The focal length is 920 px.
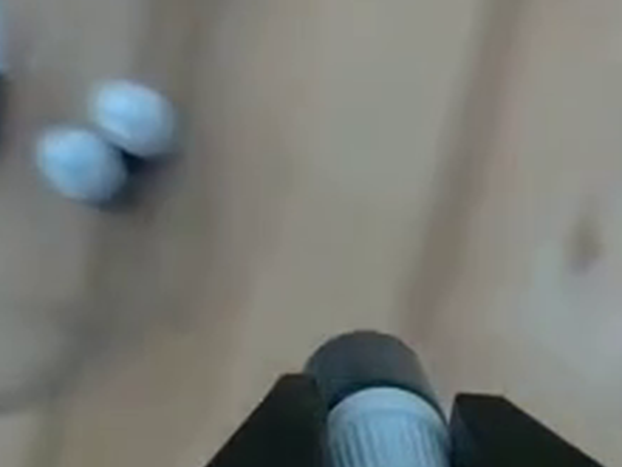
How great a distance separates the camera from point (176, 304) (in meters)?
0.28

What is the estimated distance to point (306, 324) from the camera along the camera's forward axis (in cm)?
27.3

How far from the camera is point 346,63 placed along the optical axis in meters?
0.28

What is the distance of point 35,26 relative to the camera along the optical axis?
0.934 ft

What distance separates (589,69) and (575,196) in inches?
1.51

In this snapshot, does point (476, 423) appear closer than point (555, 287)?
Yes

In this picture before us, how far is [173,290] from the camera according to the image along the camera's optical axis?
276 millimetres

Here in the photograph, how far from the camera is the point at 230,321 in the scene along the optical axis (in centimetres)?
27.4

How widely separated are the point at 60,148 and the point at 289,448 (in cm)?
17.2

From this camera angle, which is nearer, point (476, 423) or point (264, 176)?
point (476, 423)

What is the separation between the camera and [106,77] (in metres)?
0.28

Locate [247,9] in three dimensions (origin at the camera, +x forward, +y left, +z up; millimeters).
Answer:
(281, 19, 68)

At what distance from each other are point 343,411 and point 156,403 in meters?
0.18

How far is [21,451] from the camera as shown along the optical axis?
27.5cm

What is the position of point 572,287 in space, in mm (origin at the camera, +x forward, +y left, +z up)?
(269, -77, -16)

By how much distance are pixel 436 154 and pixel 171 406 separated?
10.9 centimetres

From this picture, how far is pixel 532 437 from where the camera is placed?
9.0 cm

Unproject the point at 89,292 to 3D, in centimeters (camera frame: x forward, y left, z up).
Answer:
(27.8, 6.7, -1.8)

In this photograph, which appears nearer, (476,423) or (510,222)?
(476,423)

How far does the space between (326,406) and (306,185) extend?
176 mm

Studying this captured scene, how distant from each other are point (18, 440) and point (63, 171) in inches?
3.57
